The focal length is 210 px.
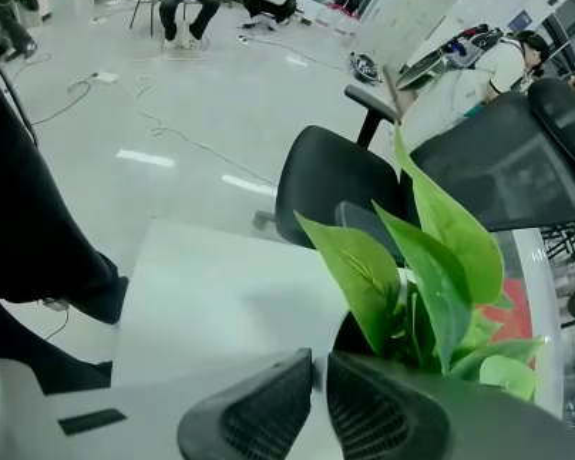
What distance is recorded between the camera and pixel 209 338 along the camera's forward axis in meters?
0.170

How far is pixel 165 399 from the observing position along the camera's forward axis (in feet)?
0.452

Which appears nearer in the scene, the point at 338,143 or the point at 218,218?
the point at 338,143

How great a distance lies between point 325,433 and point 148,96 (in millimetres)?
1902

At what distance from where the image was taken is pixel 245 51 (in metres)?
1.832

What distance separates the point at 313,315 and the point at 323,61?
9.670ft

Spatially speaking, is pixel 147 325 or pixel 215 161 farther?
pixel 215 161

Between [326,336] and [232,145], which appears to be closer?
[326,336]

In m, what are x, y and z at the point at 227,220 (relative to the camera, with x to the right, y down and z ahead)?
(-0.309, -0.052, 1.095)

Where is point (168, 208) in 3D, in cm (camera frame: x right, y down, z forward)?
(-59.6, -11.1, 103.1)

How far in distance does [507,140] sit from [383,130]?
1777 millimetres

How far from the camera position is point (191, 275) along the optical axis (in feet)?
0.616

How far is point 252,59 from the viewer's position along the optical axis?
180.8 cm

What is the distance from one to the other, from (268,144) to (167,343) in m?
1.401

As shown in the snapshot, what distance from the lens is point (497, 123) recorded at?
0.446 metres

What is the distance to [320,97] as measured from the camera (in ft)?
6.046

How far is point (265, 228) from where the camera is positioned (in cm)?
113.2
